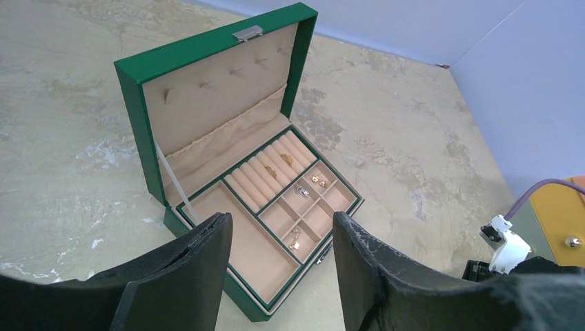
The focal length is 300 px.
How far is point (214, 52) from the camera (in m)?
0.243
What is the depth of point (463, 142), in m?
0.765
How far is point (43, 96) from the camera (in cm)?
38.5
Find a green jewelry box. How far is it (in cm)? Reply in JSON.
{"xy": [230, 160], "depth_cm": 39.2}
